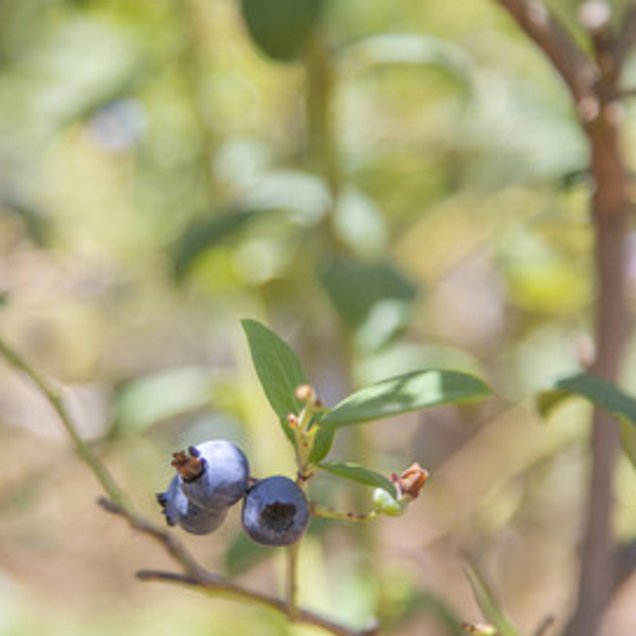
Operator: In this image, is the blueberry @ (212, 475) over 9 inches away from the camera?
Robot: yep
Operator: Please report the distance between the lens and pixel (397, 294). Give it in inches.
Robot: I'd say 19.2 inches.
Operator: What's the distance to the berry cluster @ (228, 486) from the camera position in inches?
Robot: The berry cluster @ (228, 486) sits about 14.0 inches away.
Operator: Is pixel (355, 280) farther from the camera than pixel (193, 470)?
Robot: yep
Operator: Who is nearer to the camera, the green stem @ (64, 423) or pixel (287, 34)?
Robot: I'd say the green stem @ (64, 423).
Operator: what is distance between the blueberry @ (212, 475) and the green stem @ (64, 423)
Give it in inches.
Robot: ~2.1 inches
